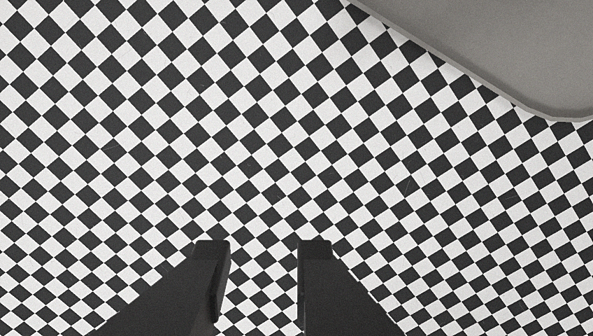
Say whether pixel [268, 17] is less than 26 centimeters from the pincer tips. yes
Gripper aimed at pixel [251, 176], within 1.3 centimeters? no
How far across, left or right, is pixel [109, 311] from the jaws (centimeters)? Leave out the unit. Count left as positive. 11.0
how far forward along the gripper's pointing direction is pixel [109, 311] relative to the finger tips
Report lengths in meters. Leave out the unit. 0.119
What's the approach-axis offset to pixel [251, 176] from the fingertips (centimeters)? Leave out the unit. 11.7
